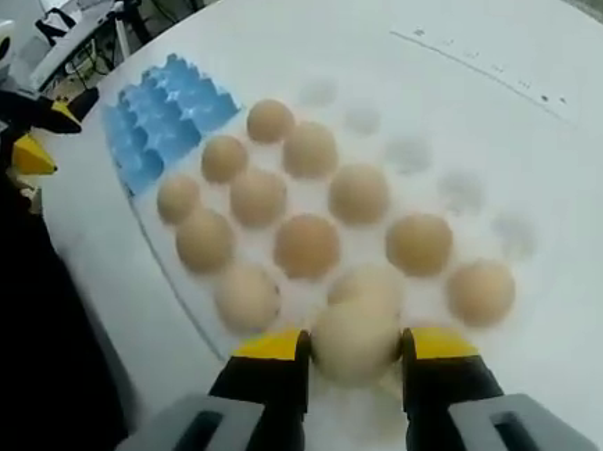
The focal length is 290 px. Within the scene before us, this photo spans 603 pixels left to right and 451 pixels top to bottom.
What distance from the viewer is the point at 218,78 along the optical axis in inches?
13.96

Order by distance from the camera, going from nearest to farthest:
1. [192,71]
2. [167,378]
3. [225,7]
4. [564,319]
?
[564,319]
[167,378]
[192,71]
[225,7]

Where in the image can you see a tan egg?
[353, 326]

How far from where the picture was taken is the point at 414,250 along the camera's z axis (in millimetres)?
168

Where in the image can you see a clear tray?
(461,190)

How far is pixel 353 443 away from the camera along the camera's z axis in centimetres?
13.7

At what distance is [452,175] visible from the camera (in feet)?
0.64

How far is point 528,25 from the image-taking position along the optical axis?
0.31 meters

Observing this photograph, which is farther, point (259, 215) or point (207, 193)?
point (207, 193)

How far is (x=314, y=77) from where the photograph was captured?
0.32 metres

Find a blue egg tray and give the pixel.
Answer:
[163,114]

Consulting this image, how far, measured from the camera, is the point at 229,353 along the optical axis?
17.6 cm

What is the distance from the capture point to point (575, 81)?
0.798 ft

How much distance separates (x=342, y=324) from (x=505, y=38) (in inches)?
18.99

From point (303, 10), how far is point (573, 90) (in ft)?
1.51

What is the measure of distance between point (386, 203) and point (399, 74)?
20.2cm

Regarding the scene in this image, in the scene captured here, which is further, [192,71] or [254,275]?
[192,71]

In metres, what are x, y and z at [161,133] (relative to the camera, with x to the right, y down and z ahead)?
(-0.156, -0.093, 0.282)

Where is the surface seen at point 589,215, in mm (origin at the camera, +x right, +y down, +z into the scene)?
(270, 1, 177)

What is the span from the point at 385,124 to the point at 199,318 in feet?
0.69
